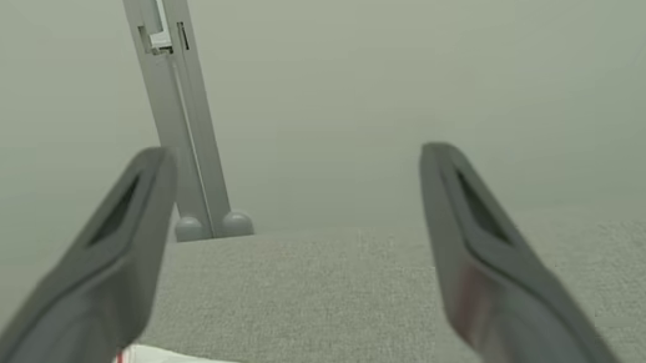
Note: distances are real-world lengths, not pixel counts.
The estimated distance from the spot at <556, 109> to the spot at <105, 66> is 54.9 centimetres.
The straight-line distance between the spot at <399, 324> and the spot at <202, 297> is 13.8 centimetres.
The direct distance between the spot at <513, 359> and the spot at <233, 71> works out to 69.1 centimetres.
